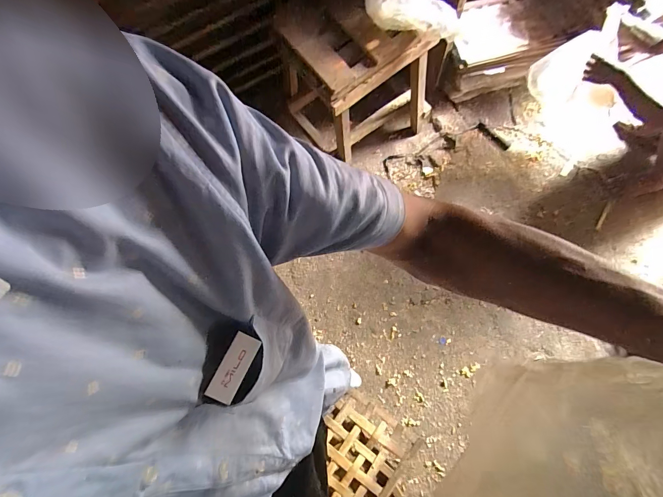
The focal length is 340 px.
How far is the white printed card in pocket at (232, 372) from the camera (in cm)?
25.6
